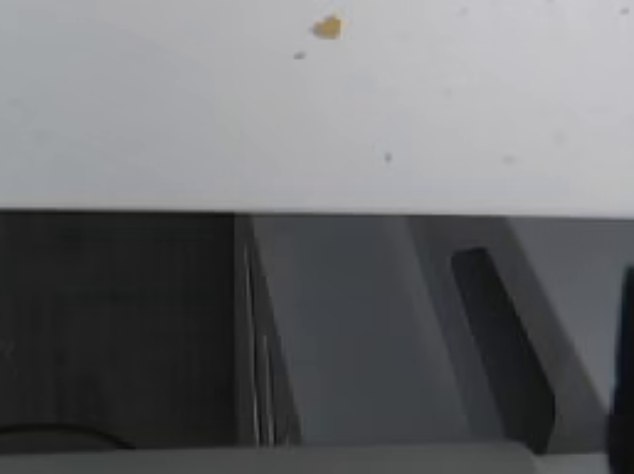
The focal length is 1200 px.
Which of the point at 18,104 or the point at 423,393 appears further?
the point at 423,393

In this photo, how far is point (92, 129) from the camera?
0.22 meters

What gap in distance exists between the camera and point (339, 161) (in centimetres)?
22.3

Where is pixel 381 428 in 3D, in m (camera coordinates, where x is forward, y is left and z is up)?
(0.646, -0.032, -0.097)

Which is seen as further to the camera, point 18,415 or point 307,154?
point 18,415

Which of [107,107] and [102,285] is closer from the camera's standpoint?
[107,107]

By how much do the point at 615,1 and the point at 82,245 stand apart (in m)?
0.86

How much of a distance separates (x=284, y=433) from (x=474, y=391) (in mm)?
148

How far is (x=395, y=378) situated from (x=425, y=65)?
46.0cm

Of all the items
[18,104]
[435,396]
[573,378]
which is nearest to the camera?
[18,104]

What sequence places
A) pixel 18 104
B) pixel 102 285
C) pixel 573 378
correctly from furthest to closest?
pixel 102 285 > pixel 573 378 > pixel 18 104

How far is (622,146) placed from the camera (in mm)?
226

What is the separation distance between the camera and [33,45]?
20.9cm

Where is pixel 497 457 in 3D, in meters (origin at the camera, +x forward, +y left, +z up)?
(0.247, -0.035, -0.042)

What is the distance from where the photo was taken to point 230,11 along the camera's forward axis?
0.684 ft

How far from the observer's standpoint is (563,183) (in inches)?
9.00

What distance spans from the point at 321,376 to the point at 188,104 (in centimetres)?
47.8

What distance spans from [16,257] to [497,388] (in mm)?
558

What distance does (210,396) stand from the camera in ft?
3.61

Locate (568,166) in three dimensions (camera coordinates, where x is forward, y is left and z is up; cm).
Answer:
(22.7, -4.6, 1.3)

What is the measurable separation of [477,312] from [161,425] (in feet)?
1.80

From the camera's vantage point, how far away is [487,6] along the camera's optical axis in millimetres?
212

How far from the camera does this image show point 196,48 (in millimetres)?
211
